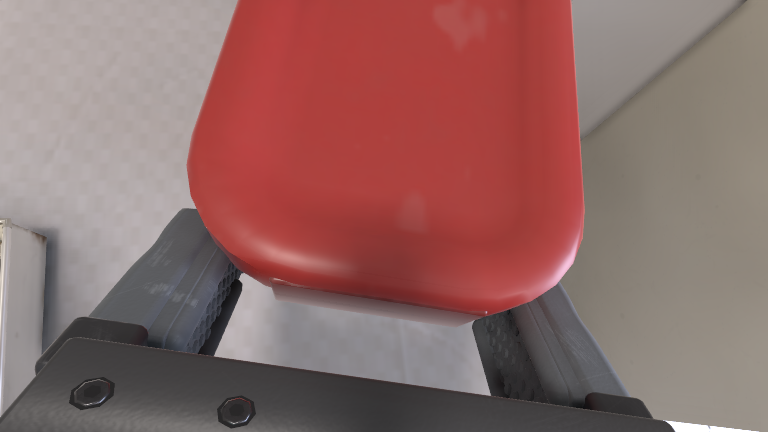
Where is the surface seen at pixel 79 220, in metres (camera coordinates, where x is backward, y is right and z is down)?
(-0.239, -0.168, 0.002)

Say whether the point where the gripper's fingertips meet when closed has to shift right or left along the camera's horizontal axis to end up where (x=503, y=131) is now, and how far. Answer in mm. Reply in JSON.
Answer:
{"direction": "right", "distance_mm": 38}

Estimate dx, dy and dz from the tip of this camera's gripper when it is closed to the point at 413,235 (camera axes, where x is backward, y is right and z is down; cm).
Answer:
(5.2, 1.2, -0.1)

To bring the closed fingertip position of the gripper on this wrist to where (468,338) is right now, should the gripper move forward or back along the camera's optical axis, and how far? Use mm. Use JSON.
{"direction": "forward", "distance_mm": 102}

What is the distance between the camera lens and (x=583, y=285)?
99.1cm

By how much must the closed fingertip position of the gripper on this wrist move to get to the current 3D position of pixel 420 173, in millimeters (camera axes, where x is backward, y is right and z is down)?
(45, 14, -16)

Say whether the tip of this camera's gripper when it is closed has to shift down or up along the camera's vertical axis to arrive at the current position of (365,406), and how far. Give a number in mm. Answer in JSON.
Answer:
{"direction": "down", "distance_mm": 21}

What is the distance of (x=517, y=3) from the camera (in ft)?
0.45

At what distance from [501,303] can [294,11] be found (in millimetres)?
94

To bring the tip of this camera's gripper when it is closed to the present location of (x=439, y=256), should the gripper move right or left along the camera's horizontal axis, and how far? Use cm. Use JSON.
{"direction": "right", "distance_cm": 1.8}

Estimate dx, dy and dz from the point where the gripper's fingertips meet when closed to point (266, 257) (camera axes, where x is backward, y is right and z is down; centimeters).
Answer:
(6.3, -1.9, 0.3)

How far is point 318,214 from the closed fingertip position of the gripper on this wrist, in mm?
55

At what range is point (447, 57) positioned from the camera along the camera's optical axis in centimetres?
12.4

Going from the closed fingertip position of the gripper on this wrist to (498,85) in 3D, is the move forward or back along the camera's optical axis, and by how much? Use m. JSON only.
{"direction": "back", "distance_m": 0.030}

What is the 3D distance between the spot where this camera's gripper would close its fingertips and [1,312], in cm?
16.8

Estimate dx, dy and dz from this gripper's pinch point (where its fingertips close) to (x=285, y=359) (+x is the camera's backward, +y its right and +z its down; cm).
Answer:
(-8.0, -4.8, 7.2)

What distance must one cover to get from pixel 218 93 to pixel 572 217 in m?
0.09

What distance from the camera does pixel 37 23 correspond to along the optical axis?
0.28 m

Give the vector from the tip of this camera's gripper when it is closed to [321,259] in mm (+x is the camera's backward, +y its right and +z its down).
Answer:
(61, -8, 4)

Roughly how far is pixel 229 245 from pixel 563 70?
0.10 metres
